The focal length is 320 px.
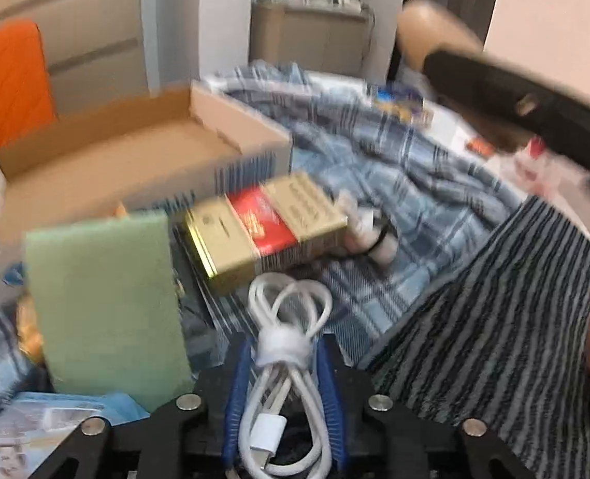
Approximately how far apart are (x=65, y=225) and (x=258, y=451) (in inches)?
5.96

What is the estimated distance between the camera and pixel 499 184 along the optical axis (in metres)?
0.260

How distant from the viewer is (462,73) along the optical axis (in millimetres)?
76

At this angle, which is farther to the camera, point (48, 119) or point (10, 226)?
point (48, 119)

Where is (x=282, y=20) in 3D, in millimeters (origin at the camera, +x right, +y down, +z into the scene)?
(-42, -975, 1170)

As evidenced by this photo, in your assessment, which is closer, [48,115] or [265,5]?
[48,115]

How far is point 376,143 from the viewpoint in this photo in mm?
304

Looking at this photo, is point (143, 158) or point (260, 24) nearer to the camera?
point (143, 158)

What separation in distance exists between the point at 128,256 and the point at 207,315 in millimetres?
66

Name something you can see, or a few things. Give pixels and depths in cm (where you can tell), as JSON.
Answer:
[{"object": "green sponge", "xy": [107, 300], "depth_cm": 11.1}, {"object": "blue wipes pack", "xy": [37, 432], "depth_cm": 6.9}, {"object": "plaid shirt", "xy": [384, 173], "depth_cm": 27.7}, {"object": "striped cloth", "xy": [488, 329], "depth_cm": 13.3}, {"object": "coiled white cable", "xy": [286, 391]}, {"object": "open cardboard box", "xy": [115, 163], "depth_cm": 25.8}]

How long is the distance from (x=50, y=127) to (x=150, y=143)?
4.51 inches

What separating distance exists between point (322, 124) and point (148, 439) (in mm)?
329

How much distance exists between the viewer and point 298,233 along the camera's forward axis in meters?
0.180

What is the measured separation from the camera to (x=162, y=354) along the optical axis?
0.118 meters

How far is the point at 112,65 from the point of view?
0.798 metres

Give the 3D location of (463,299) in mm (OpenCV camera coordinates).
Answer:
(88, 30, 148)

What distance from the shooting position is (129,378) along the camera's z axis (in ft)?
0.373

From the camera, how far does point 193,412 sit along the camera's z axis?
2.64 inches
